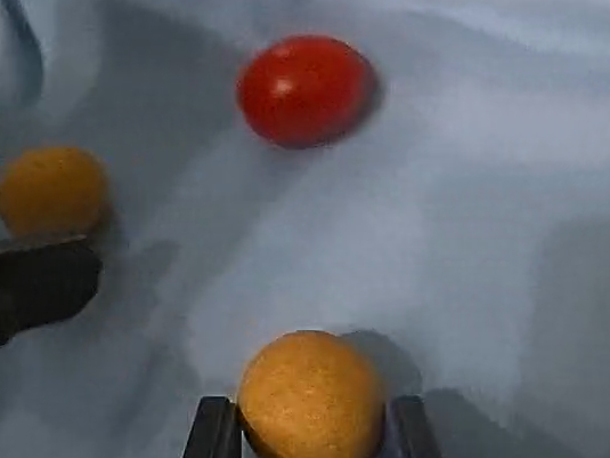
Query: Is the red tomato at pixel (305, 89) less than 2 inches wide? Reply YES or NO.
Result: YES
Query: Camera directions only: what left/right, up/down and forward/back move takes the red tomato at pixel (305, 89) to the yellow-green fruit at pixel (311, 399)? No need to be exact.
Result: right 0 inches, down 2 inches, back 2 inches
